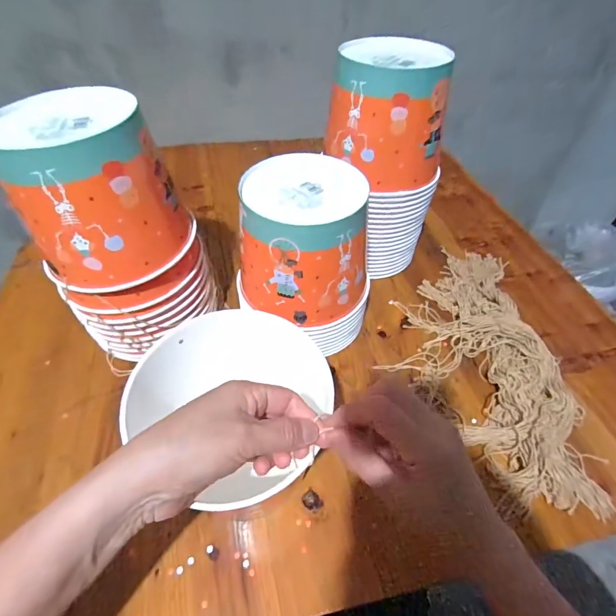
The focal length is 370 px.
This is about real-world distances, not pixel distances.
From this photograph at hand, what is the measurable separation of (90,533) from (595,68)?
1.317 m

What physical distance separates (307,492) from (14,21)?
88.5 cm

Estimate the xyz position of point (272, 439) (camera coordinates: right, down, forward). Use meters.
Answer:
(-0.022, 0.082, 0.229)

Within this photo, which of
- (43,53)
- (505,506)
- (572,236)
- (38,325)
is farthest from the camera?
(572,236)

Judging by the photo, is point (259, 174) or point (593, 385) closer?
point (259, 174)

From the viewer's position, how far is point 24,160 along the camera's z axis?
27.8 cm

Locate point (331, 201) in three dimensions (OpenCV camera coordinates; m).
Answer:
(0.024, -0.106, 0.366)

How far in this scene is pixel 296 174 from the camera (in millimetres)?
399

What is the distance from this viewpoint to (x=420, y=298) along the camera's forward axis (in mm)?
535

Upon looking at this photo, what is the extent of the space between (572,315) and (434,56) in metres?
0.384

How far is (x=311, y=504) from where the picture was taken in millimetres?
359

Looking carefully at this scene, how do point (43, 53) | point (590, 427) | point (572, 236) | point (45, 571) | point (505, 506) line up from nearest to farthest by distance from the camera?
point (45, 571) < point (505, 506) < point (590, 427) < point (43, 53) < point (572, 236)

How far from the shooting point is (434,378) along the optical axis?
1.467 feet

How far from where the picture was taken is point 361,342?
485 mm

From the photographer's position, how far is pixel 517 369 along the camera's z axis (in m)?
0.436

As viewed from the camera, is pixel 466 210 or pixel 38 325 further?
pixel 466 210

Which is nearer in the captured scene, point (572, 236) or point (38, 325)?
point (38, 325)

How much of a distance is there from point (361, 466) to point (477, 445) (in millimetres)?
216

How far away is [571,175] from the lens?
42.83 inches

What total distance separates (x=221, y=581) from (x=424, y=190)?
472mm

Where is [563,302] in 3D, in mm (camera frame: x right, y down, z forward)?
(372, -8, 535)

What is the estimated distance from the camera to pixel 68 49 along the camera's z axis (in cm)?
66.5

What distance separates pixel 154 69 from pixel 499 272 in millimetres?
742
